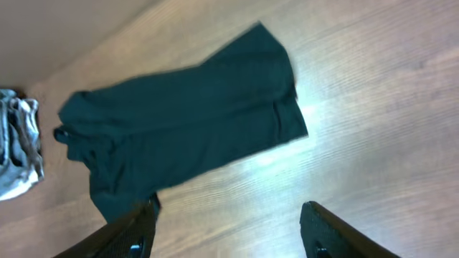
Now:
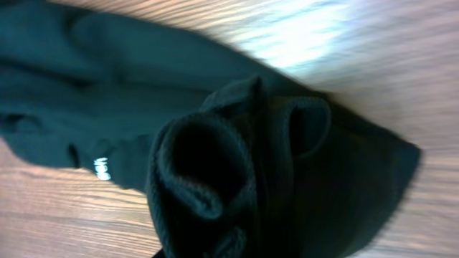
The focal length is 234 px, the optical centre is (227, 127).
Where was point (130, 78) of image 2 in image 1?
[182, 112]
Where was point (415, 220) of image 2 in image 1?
[307, 136]
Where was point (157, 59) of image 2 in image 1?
[193, 101]
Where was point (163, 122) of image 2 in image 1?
[199, 125]
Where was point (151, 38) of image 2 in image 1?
[190, 94]
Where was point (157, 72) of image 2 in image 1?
[193, 106]
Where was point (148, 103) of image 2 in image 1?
[191, 119]
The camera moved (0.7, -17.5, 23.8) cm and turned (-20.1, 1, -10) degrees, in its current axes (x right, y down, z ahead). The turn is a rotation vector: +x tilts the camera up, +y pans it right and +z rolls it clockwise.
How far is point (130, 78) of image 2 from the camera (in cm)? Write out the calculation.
Match in image 1: (182, 112)
Lens distortion: small
With the camera's turn undone = (182, 112) rotated by (20.1, -1, 10) degrees = (184, 15)
Shift in y = 15 - 78 = -63 px
Pixels from centre = 15 - 127 = -112 px
Depth = (focal length * move down - pixels from centre * move ahead) / shift = (234 * (-17.5) - (-112) * 23.8) / (-63) = (-4095 - (-2665.6)) / (-63) = -1429.4 / (-63) = 22.7 cm
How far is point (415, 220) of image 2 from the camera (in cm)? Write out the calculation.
Match in image 1: (307, 136)
Lens distortion: small
With the camera's turn undone = (307, 136) rotated by (20.1, -1, 10) degrees = (310, 66)
Shift in y = 66 - 220 = -154 px
Pixels from centre = 66 - 127 = -61 px
Depth = (focal length * move down - pixels from centre * move ahead) / shift = (234 * (-17.5) - (-61) * 23.8) / (-154) = (-4095 - (-1451.8)) / (-154) = -2643.2 / (-154) = 17.2 cm
